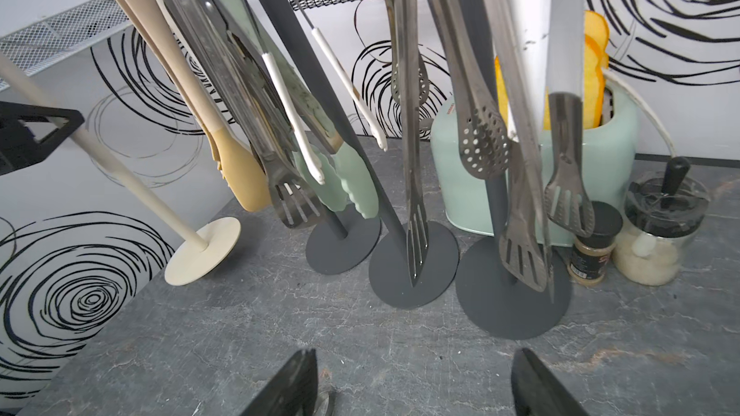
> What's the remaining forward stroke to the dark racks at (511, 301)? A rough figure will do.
216 mm.
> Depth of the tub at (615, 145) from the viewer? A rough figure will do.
291 mm.
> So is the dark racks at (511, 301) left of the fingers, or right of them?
Right.
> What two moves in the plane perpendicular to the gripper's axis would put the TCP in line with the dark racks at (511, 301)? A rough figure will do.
Right: 117 mm, down: 193 mm.
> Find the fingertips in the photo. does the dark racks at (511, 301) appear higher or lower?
Higher.
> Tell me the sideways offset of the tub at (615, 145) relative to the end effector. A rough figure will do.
Right: 189 mm.
